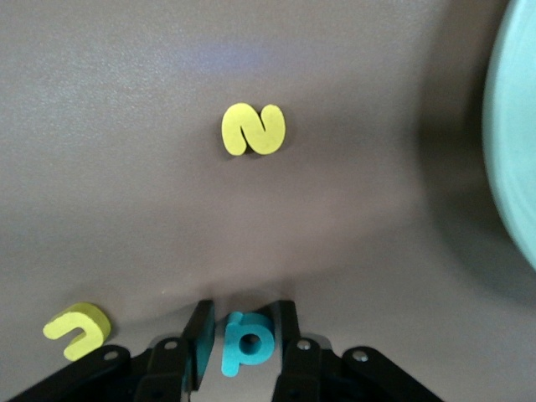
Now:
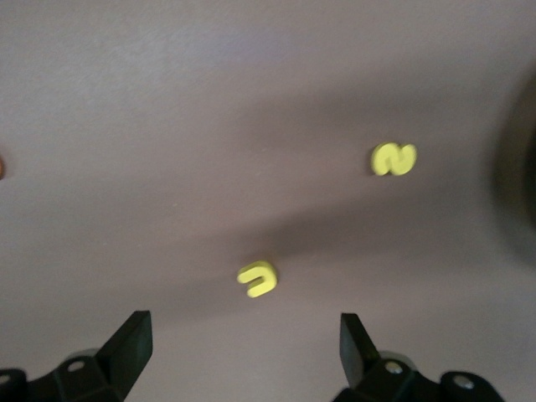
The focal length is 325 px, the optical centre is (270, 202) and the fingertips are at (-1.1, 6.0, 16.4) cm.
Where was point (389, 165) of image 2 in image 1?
[245, 137]
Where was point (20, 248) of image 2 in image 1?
out of view
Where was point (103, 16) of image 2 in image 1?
out of view
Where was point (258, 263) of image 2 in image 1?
[76, 307]
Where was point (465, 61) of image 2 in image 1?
out of view
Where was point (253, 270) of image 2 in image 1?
[66, 317]
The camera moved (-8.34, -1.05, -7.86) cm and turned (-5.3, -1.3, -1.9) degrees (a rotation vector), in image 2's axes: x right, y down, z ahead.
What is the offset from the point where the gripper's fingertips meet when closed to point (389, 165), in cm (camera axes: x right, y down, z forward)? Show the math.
In image 1: (245, 137)
Lens distortion: small
With the camera's turn undone = (245, 137) rotated by (5.3, 1.3, 1.9) degrees = (255, 104)
Disparity in x = 255 - 389 = -134 px
Pixels from centre = 255 - 270 = -15 px
Depth = (focal length * move right - pixels from centre * move ahead) / disparity = (325 * (-8.34) - (-15) * (-7.86)) / (-134) = (-2710.5 - 117.9) / (-134) = -2828.4 / (-134) = 21.1 cm
Right of the camera = (x - centre x) * depth / focal length = (389 - 270) * 21.1 / 325 = 7.7 cm
Down from the camera = (y - centre y) * depth / focal length = (165 - 202) * 21.1 / 325 = -2.4 cm
Offset = (right, down, depth) - fingertips = (7.7, -2.4, 21.1) - (-1.1, 6.0, 16.4) = (8.8, -8.4, 4.7) cm
Between the fingers? no
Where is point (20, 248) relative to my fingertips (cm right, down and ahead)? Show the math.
In image 1: out of view, so can't triangulate
Depth ≈ 24.1 cm
Right of the camera ≈ -18.7 cm
Down from the camera ≈ 3.5 cm
Offset = (right, down, depth) - fingertips = (-18.7, 3.5, 24.1) - (-1.1, 6.0, 16.4) = (-17.6, -2.5, 7.7) cm
Between the fingers? no
